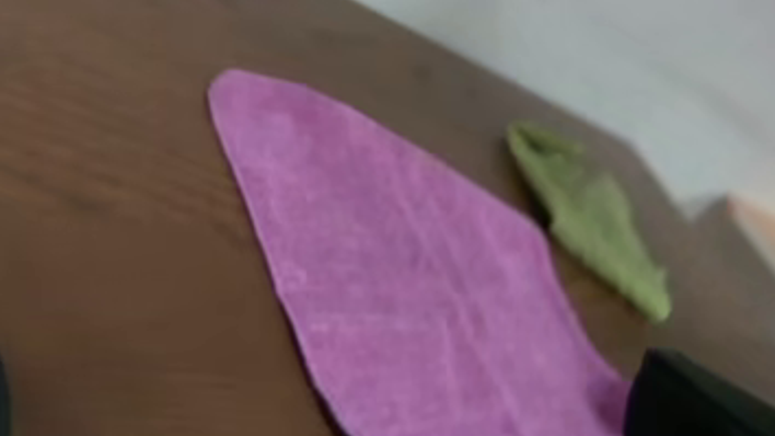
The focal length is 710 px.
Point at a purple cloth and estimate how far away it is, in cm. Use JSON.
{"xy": [469, 386], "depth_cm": 41.1}
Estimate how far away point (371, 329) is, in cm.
39.1
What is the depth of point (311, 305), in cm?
37.5
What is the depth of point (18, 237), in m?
0.291
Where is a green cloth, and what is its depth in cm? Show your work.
Location: (581, 193)
Endpoints: (546, 132), (635, 306)
Size in the image = sqrt((635 - 546)^2 + (306 - 132)^2) = 195 px
Physical size ≈ 19.6 cm
Depth = focal length * physical size / size in the image = 710 * 19.6 / 195 = 71.4 cm
